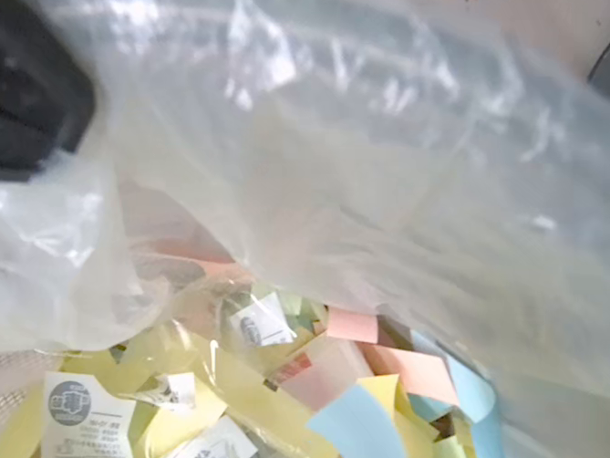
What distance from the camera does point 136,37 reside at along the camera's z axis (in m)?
0.091

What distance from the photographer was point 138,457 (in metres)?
0.197

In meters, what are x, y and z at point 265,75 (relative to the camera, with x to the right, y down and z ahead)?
(-0.006, -0.019, 0.090)

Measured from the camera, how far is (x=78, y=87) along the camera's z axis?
0.091 meters

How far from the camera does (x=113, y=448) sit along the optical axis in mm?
201

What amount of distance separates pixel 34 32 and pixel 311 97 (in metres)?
0.039

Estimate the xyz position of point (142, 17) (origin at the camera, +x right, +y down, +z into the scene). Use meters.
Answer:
(-0.023, -0.027, 0.090)

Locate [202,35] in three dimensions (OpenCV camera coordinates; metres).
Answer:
(-0.015, -0.024, 0.090)

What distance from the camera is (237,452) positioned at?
0.665ft

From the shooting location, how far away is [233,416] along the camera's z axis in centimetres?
20.5

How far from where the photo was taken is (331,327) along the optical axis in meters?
0.217

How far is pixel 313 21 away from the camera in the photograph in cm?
8.7

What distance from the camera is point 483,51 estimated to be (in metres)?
0.087
